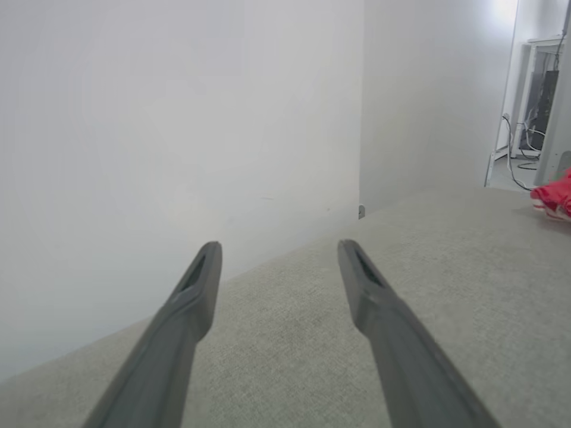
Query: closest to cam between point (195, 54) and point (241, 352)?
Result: point (241, 352)
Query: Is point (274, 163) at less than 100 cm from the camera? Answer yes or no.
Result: yes
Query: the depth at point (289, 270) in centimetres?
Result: 33.3
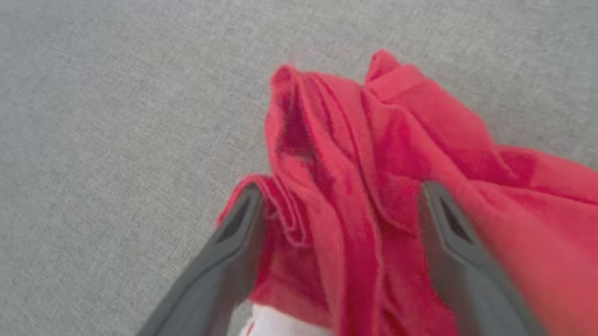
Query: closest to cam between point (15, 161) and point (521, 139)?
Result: point (521, 139)
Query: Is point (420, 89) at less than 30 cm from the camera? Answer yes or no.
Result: yes
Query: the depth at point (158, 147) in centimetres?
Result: 19.2
